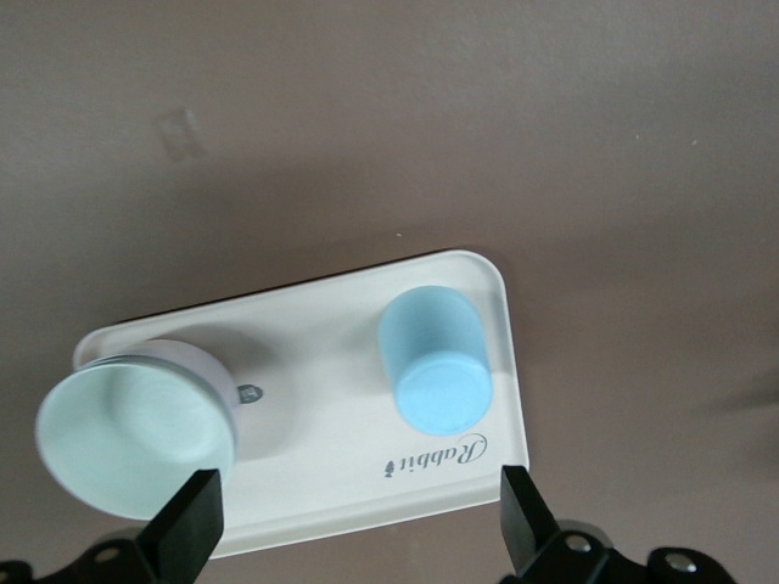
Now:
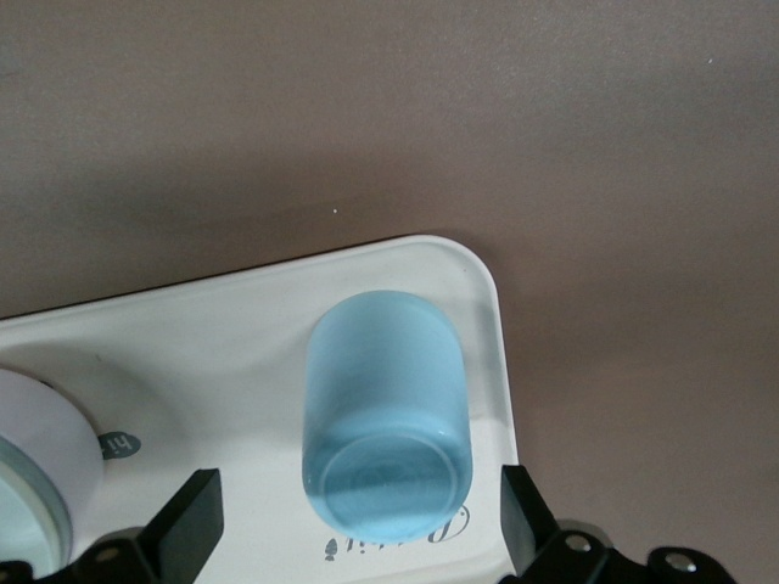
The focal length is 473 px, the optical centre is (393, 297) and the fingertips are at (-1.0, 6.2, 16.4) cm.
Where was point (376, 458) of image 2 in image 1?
[437, 379]
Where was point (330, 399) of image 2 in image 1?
[404, 351]
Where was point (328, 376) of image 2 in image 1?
[400, 339]
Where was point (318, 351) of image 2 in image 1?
[390, 325]
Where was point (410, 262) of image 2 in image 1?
[447, 267]
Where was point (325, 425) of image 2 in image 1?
[403, 365]
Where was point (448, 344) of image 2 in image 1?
[474, 319]
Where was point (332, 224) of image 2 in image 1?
[396, 244]
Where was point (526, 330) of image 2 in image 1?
[524, 310]
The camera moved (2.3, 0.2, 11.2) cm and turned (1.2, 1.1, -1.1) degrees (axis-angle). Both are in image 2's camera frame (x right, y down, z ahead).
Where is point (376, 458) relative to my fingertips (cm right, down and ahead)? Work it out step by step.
Match in image 1: (437, 379)
Lens distortion: small
Without the rotation = (437, 379) rotated by (-1.2, -1.1, 1.1) degrees = (426, 390)
Shift in y = 390 - 458 = -68 px
Pixels from centre = 390 - 297 = 93 px
Depth = (focal length * move down - pixels from centre * move ahead) / shift = (473 * 0.2 - 93 * 11.2) / (-68) = (94.6 - 1041.6) / (-68) = -947 / (-68) = 13.9 cm
Right of the camera = (x - centre x) * depth / focal length = (376 - 393) * 13.9 / 473 = -0.5 cm
Down from the camera = (y - centre y) * depth / focal length = (458 - 297) * 13.9 / 473 = 4.7 cm
Offset = (right, down, depth) - fingertips = (-0.5, 4.7, 13.9) - (-1.0, 6.2, 16.4) = (0.5, -1.5, -2.5) cm
Between the fingers? maybe
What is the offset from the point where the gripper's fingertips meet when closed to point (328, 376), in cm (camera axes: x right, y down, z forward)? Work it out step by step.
Match in image 1: (400, 339)
Lens distortion: small
Without the rotation = (400, 339) rotated by (-1.2, -1.1, 1.1) degrees = (390, 349)
Shift in x = 390 - 328 = 62 px
Pixels from centre = 390 - 393 = -3 px
Depth = (focal length * move right - pixels from centre * move ahead) / shift = (473 * 2.3 - (-3) * 11.2) / 62 = (1087.9 - (-33.6)) / 62 = 1121.5 / 62 = 18.1 cm
Right of the camera = (x - centre x) * depth / focal length = (328 - 393) * 18.1 / 473 = -2.5 cm
Down from the camera = (y - centre y) * depth / focal length = (376 - 297) * 18.1 / 473 = 3.0 cm
Offset = (right, down, depth) - fingertips = (-2.5, 3.0, 18.1) - (-1.0, 6.2, 16.4) = (-1.5, -3.2, 1.7) cm
Between the fingers? no
